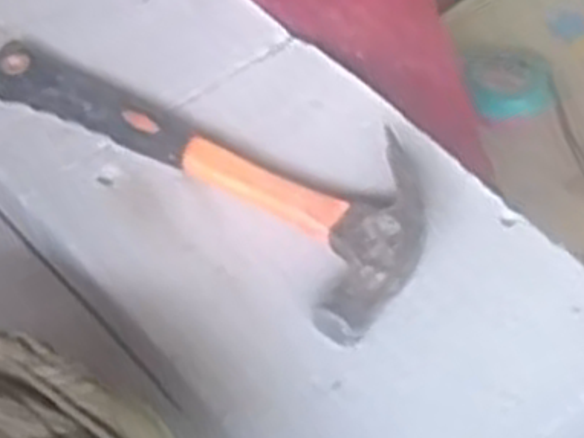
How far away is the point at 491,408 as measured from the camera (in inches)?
22.75

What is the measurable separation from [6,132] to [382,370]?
283 mm

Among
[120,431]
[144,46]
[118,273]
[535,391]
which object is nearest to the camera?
[120,431]

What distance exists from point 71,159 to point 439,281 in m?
0.236

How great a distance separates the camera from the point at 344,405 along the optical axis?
589 millimetres

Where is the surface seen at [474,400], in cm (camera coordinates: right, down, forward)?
(9.0, 9.0, 58.1)

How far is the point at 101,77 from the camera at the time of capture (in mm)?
729

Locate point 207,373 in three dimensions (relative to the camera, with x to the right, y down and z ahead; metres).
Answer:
(-0.043, 0.079, 0.613)

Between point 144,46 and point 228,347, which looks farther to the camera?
point 144,46

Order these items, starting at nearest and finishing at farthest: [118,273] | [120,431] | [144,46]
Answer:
[120,431]
[118,273]
[144,46]

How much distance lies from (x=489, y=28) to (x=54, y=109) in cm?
64.1

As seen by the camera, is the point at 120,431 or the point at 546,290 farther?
the point at 546,290

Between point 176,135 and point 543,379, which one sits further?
point 176,135

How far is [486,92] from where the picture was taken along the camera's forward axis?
105.1 cm

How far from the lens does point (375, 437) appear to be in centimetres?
57.7

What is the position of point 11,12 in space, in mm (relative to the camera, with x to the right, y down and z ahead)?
(-183, -135, 786)

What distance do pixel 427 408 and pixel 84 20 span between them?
358 mm

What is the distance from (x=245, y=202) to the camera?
663 millimetres

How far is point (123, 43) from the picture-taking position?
2.507ft

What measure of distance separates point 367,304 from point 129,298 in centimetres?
13.5

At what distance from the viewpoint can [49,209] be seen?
0.690 m

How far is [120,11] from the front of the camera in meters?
0.785

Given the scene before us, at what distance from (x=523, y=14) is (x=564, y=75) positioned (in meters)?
0.083
